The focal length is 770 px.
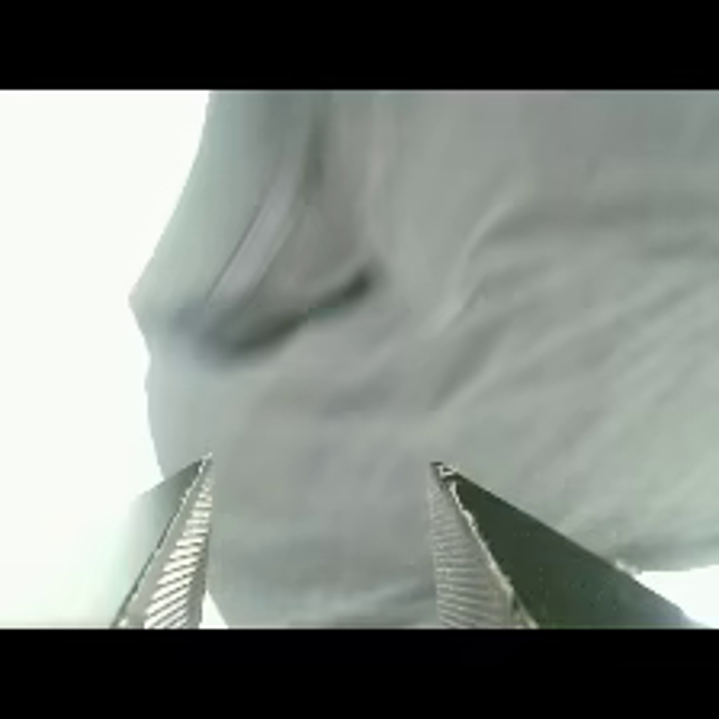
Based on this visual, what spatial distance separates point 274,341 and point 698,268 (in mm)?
162

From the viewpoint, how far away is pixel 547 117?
219mm

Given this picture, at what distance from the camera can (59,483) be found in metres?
0.246

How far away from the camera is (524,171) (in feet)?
0.752

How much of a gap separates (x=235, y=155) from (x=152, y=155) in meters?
0.021

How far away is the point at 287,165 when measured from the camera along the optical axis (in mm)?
200

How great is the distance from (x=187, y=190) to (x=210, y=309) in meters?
0.039

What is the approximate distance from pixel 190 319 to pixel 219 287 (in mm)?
13

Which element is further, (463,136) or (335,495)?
(335,495)

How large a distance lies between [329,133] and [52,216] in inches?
2.84

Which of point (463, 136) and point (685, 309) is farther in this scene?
point (685, 309)

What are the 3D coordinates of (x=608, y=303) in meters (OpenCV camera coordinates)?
(0.099, -0.025, 0.281)

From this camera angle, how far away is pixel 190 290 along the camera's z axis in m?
0.216

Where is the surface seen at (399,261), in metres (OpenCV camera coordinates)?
(0.020, -0.034, 0.236)

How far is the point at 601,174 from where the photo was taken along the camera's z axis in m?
0.240

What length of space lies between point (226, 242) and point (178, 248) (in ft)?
0.043

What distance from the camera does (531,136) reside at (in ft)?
0.727

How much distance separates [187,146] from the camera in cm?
18.8

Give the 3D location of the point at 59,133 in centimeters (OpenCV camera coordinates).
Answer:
(-6.3, -5.5, 17.6)

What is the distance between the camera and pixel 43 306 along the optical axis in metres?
0.204
